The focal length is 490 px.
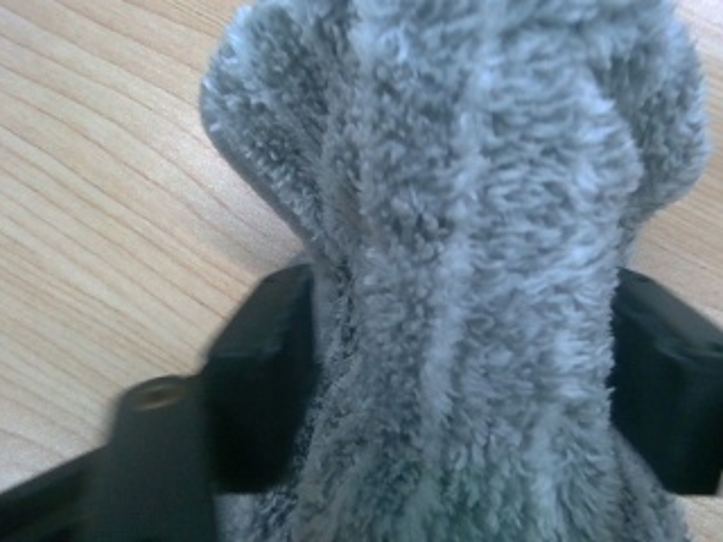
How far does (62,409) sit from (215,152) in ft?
0.259

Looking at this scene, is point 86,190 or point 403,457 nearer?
point 403,457

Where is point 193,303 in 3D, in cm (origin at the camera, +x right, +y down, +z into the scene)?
(-4.4, 0.9, 13.5)

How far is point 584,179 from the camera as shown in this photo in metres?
0.063

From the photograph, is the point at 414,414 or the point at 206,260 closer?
the point at 414,414

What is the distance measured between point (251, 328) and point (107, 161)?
0.103 metres

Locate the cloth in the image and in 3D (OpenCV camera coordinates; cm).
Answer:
[462, 170], at (1.3, -1.3, 6.3)

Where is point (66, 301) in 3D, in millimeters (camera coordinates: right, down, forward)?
(-79, 8, 139)

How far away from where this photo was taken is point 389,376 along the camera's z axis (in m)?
0.072

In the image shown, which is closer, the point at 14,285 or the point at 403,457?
the point at 403,457

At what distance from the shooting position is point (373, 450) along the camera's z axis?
0.076 m

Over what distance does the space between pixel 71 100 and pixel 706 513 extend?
0.652ft

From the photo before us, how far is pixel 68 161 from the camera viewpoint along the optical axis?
15.3 cm

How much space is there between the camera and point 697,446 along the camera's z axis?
6.4 centimetres

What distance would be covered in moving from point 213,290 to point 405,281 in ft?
0.266

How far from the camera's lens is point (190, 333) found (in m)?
0.133

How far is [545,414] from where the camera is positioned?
2.72 inches

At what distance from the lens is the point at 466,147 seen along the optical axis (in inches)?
2.48
